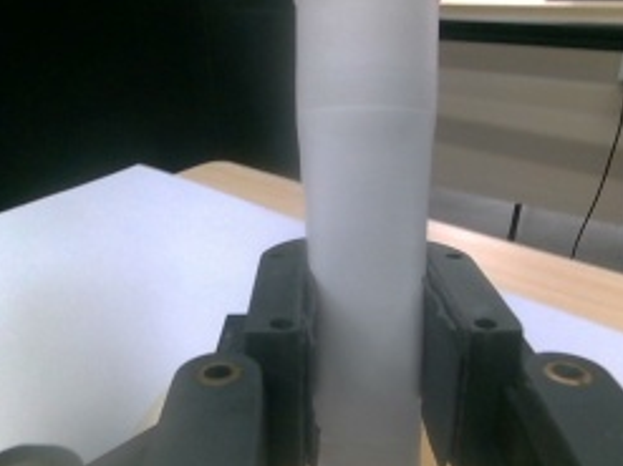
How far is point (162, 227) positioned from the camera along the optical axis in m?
0.438

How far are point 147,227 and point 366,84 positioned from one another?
38.3cm

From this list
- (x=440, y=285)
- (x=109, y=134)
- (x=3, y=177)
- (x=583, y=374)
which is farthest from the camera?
(x=109, y=134)

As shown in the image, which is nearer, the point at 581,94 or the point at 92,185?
the point at 92,185

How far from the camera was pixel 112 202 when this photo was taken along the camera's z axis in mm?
490

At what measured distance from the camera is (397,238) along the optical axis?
88 millimetres

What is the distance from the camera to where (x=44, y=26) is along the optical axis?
73.4 centimetres

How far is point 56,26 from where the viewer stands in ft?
2.444

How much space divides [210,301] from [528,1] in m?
1.309

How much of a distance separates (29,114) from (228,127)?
355 millimetres

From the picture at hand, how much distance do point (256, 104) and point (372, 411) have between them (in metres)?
1.000

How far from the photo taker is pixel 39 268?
0.390 metres

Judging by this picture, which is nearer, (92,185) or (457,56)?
(92,185)

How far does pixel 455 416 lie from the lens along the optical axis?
0.076 meters

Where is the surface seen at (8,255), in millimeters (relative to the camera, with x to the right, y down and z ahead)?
(-226, 17, 408)

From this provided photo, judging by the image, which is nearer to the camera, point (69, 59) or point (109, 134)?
point (69, 59)

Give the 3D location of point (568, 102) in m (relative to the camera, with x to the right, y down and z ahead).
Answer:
(0.592, -0.301, 1.267)

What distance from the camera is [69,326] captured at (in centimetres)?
32.3

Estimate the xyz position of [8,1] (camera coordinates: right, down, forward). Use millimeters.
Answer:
(-381, -292, 699)

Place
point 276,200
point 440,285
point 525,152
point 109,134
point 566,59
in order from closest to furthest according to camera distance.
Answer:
1. point 440,285
2. point 276,200
3. point 109,134
4. point 566,59
5. point 525,152

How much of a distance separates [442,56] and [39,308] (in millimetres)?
1278

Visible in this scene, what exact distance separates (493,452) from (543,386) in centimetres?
1.7

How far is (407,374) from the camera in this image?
9.1 cm
